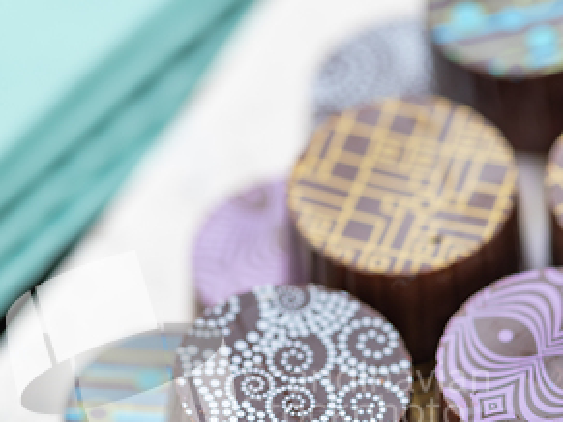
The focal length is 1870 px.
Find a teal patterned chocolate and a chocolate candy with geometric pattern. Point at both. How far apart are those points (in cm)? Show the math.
Teal patterned chocolate: pixel (124, 411), depth ≈ 23.0 cm
Chocolate candy with geometric pattern: pixel (407, 210), depth ≈ 22.5 cm
Gap across the image ≈ 4.2 cm
Depth gap = 23.0 − 22.5 = 0.5 cm
Straight-line distance = √(gap across the image² + depth gap²) = √(4.2² + 0.5²) = 4.2 cm
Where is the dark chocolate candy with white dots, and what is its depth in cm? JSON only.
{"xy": [291, 417], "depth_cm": 20.4}
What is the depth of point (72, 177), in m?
0.292
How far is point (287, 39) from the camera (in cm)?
29.7
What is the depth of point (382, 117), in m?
0.236
